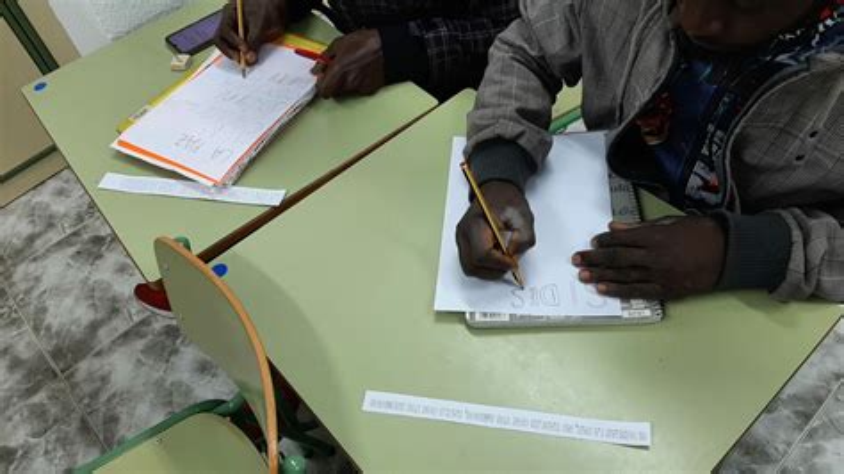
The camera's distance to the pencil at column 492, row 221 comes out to 1.038 m.
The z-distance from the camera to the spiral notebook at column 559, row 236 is 1.068 m.
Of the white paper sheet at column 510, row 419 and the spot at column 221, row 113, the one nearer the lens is the white paper sheet at column 510, row 419.
